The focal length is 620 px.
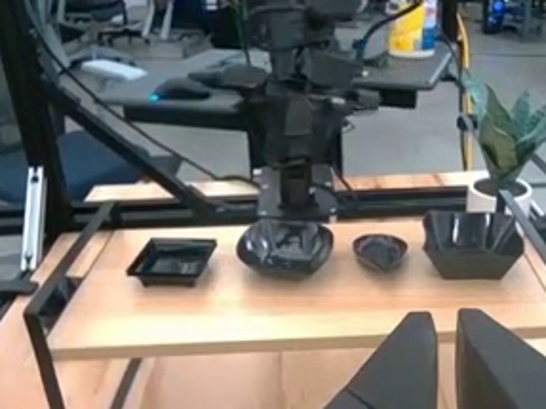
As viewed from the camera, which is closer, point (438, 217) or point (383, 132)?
point (438, 217)

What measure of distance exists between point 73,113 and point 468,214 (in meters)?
0.602

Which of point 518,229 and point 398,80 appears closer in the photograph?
point 518,229

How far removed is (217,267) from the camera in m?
0.574

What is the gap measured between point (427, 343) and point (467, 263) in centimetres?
44.3

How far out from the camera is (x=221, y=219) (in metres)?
0.968

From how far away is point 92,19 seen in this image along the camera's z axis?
5131mm

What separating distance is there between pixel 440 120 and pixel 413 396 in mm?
3966

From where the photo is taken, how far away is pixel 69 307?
536 millimetres

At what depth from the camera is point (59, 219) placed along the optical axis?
0.991 metres

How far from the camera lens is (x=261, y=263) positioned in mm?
538

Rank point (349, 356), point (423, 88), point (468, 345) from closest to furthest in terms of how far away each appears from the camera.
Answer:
point (468, 345) → point (349, 356) → point (423, 88)

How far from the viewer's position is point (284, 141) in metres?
0.711

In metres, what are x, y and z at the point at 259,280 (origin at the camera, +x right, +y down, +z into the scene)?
(-0.010, 0.067, 0.548)

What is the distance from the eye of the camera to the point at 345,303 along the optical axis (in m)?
0.506

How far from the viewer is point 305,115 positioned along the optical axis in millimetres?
688

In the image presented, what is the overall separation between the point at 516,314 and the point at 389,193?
55.5 centimetres

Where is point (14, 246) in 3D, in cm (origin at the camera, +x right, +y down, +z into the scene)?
(-38.2, 6.5, 101.3)

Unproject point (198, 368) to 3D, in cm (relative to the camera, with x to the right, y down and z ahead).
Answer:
(-7.7, 17.7, 68.5)

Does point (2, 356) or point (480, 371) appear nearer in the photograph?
point (480, 371)

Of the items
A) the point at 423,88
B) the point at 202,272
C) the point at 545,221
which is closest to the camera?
the point at 202,272

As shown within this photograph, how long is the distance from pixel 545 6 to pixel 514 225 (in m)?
5.935

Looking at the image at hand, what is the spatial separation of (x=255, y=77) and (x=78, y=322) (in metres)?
0.319
